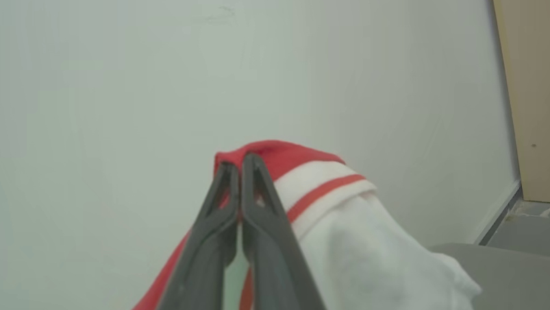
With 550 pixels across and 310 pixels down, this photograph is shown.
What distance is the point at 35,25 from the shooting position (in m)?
0.34

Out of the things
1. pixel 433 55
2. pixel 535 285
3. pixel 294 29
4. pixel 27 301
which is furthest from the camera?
pixel 433 55

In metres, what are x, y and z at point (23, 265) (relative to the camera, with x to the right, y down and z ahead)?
(-0.292, 0.129, 0.342)

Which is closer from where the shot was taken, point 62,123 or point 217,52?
point 62,123

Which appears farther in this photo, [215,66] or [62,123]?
[215,66]

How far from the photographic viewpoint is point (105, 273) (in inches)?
15.76

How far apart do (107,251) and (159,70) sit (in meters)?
0.25

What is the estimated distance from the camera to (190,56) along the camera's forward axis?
0.46 metres

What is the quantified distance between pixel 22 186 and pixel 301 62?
0.46 metres

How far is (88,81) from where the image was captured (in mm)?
379

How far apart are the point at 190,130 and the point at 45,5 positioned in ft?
0.77

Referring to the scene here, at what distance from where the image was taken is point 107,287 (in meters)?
0.40

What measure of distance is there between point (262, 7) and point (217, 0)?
0.08 metres

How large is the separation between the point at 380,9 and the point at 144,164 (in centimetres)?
58.1

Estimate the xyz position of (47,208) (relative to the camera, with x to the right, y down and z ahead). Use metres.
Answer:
(-0.271, 0.064, 0.357)

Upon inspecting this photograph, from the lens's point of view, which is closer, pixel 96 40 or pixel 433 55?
pixel 96 40

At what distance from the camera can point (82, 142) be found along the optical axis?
0.38 metres

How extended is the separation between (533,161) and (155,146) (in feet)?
3.94

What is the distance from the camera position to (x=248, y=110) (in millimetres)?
526

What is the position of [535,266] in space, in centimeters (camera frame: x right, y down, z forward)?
(37.5, 16.1, 50.9)

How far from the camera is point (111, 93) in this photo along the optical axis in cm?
39.6

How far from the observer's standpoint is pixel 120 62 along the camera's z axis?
0.40 m

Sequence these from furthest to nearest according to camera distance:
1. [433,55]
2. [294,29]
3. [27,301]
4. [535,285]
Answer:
[433,55] > [294,29] > [535,285] > [27,301]
